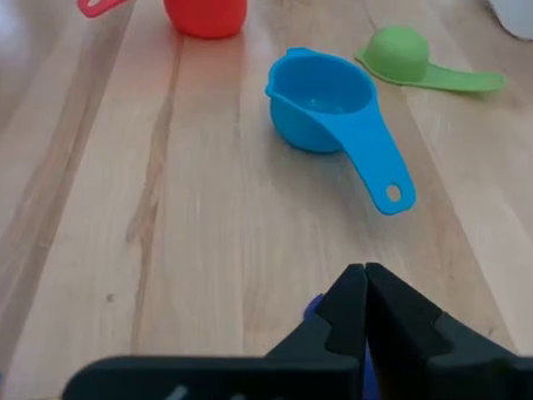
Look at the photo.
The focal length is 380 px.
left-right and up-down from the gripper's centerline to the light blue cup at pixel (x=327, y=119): 9 millimetres left, then 29 millimetres up
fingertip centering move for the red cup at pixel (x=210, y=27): 107 millimetres left, then 90 millimetres up
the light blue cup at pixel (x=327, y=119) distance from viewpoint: 222 millimetres
